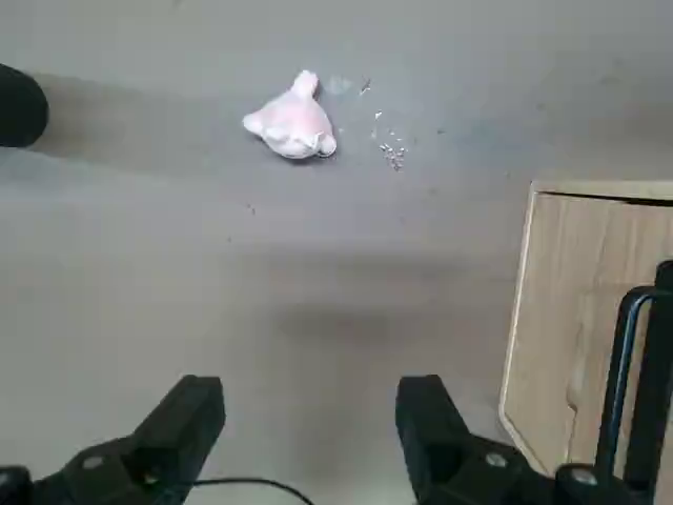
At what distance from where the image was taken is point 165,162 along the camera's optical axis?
518 millimetres

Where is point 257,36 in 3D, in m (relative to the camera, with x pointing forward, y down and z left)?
(0.491, -0.268, 0.101)

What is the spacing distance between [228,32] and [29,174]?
31.4 centimetres

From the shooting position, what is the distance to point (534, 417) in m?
0.489

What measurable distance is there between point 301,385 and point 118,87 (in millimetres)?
457

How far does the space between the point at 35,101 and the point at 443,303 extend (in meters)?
0.570

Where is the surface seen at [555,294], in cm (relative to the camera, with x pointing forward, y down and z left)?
(45.9, 4.2, -24.5)

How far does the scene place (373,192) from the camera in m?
0.527

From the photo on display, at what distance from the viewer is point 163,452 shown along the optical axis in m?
0.095

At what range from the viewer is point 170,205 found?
1.733 ft

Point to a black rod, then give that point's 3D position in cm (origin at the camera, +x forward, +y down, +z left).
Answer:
(620, 357), at (30.7, 7.7, -21.4)

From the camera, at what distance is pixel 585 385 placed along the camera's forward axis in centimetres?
39.5

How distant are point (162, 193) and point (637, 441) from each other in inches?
21.97

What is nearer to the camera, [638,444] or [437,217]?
[638,444]

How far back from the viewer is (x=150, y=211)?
0.530m

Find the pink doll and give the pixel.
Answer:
(291,123)

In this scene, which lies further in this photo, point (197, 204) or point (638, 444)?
point (197, 204)

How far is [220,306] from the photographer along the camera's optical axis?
0.554 m

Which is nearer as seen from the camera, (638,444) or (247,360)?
(638,444)
